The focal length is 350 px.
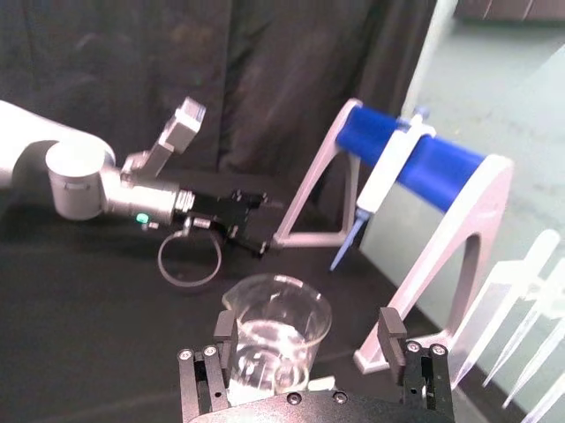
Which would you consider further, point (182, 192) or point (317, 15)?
point (317, 15)

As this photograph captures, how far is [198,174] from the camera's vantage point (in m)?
0.872

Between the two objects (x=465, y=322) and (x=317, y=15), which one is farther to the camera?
(x=317, y=15)

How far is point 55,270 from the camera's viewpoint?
460 millimetres

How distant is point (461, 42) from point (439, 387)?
0.906 metres

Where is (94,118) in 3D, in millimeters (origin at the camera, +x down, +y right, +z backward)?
(-208, -413, -762)

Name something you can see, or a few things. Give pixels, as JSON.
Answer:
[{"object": "beaker", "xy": [275, 330]}]

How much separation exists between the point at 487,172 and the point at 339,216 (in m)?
0.724

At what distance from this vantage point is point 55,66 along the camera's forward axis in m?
0.694

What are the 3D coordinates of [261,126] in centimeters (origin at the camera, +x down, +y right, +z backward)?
(-21.9, -5.1, -88.5)

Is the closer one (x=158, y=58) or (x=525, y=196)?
(x=525, y=196)

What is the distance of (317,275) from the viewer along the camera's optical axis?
591mm

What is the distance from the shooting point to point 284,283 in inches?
13.78

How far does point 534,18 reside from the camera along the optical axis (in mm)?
637

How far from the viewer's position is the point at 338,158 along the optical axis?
3.238 feet

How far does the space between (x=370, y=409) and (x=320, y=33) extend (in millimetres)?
864

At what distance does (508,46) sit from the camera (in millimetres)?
717

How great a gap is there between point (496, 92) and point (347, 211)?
16.76 inches
